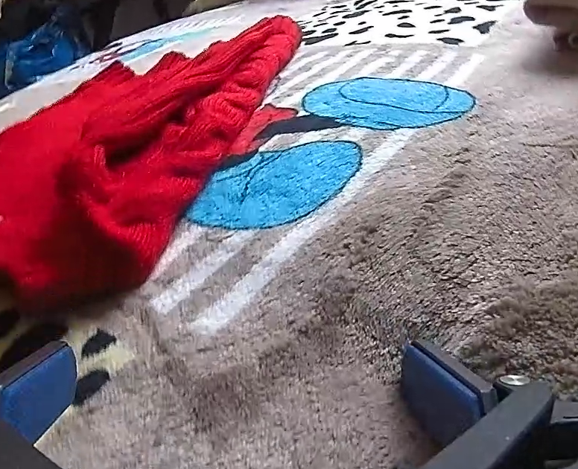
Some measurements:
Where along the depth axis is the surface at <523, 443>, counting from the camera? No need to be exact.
Approx. 8 centimeters
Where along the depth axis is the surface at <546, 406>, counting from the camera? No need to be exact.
Approx. 9 centimeters
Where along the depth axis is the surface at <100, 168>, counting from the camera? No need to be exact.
Approx. 23 centimeters
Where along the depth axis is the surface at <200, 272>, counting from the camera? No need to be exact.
Approx. 21 centimeters
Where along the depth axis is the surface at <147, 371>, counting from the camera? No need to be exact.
Approx. 17 centimeters
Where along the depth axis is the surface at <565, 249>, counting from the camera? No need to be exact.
Approx. 16 centimeters
